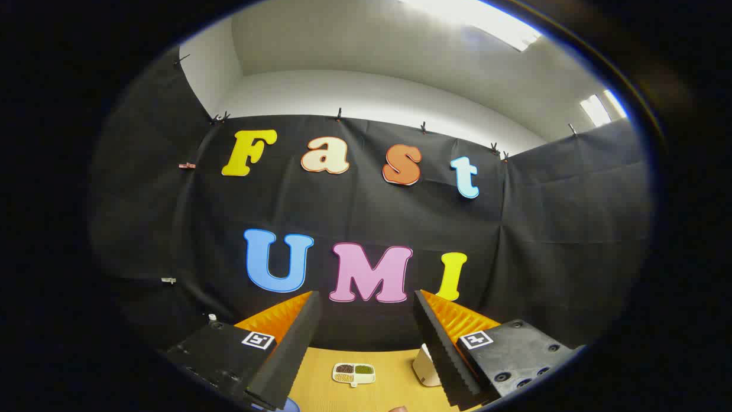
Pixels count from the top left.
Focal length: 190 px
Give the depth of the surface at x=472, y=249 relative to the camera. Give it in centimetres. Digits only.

84.2

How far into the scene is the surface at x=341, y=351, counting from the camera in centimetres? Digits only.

66.0

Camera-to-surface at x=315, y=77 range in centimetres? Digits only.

146.4

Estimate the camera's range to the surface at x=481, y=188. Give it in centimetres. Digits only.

92.5

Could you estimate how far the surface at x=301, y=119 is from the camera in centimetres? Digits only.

88.1

